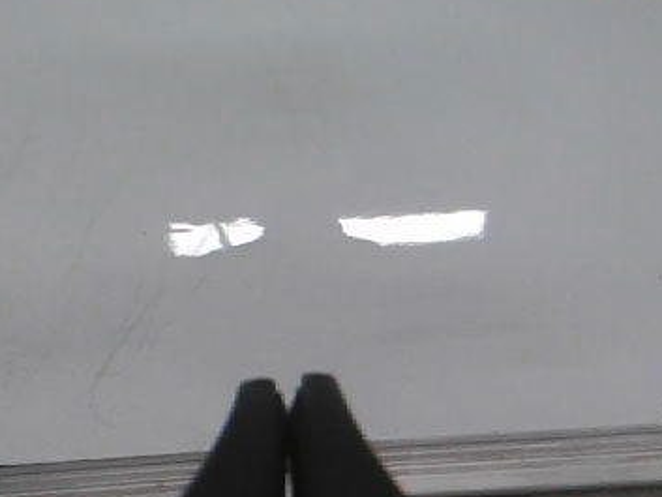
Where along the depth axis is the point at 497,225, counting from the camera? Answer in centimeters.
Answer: Around 29.7 cm.
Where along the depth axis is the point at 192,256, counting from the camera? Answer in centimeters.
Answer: Around 29.4 cm.
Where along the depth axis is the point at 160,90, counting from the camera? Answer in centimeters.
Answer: Around 28.9 cm.
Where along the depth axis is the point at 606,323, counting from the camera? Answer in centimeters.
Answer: Around 30.1 cm.
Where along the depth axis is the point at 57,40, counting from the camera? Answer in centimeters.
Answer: Around 28.6 cm.
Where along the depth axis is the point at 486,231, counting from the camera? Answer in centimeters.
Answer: Around 29.8 cm.
